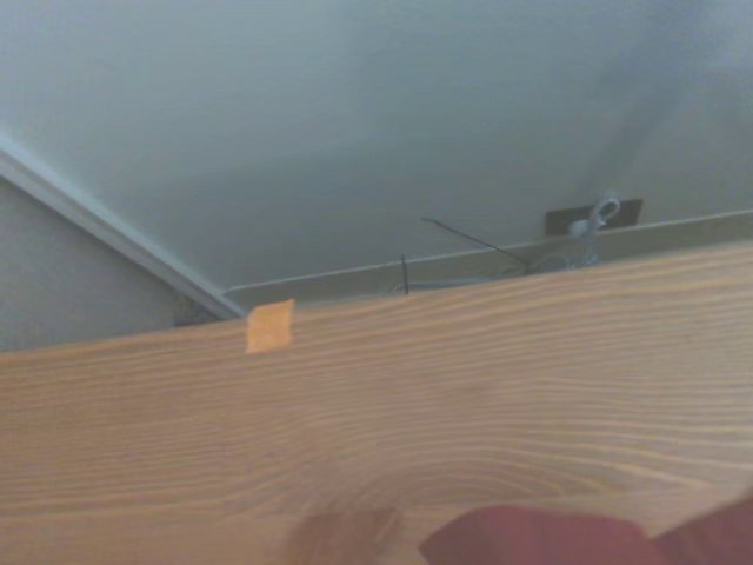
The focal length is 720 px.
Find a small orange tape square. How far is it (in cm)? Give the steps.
Position in the image: (271, 320)
Edges: (270, 304), (270, 350)
Span in pixels = 350 - 304 = 46 px
Actual span ≈ 2.1 cm
Depth = focal length · actual span / span in pixels = 720 · 2.1 / 46 = 32.9 cm
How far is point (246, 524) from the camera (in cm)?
29.4
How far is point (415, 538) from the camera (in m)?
0.28
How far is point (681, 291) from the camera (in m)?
0.28
